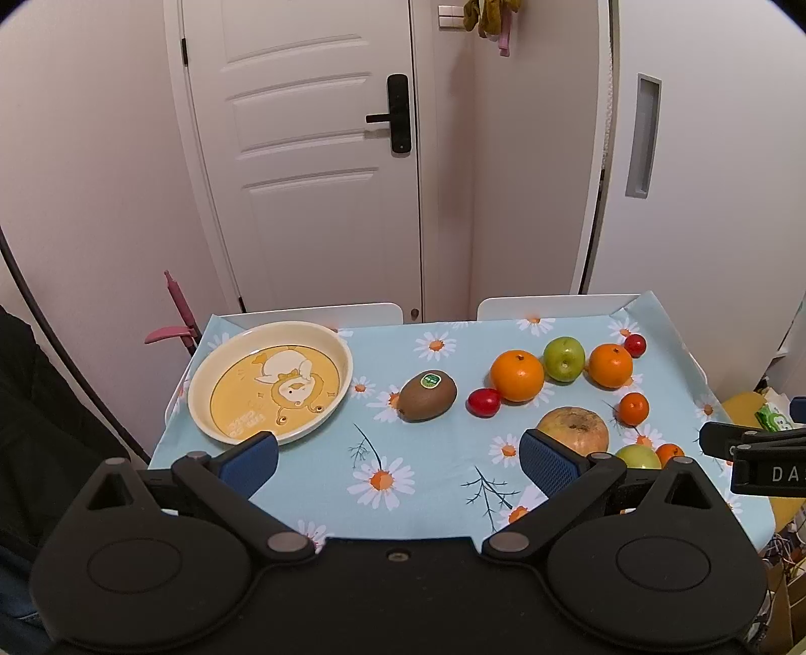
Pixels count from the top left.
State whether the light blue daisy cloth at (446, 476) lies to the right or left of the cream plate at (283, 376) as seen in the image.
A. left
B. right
B
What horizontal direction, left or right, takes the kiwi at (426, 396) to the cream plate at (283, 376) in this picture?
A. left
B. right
A
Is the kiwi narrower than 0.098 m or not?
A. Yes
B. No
A
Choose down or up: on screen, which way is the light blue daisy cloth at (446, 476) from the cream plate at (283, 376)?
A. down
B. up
A
